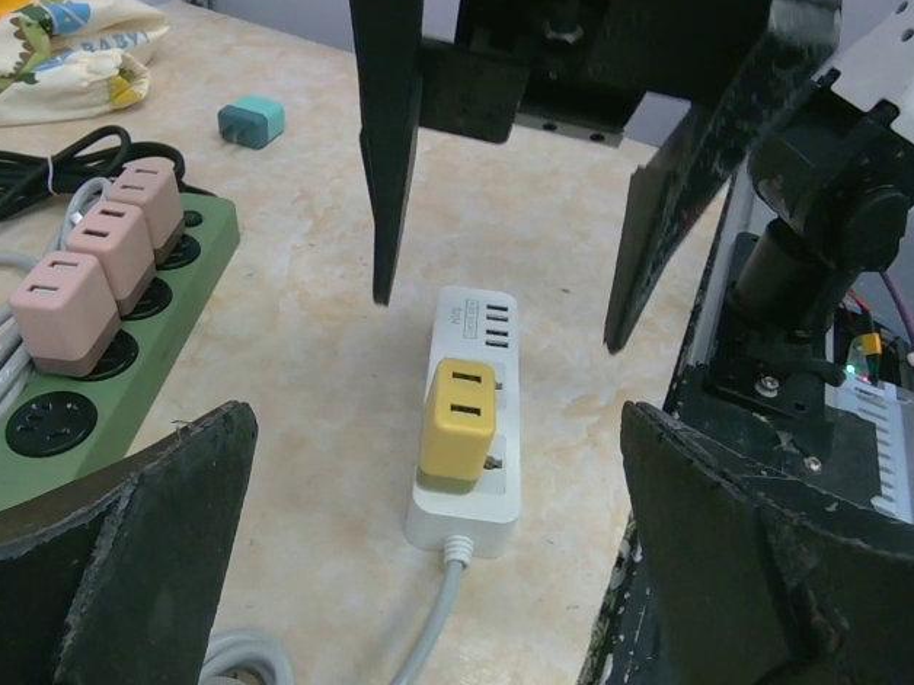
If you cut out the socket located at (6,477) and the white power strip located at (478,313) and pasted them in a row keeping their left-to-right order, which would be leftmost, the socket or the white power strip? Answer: The socket
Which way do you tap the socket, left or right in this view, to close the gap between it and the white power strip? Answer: Right
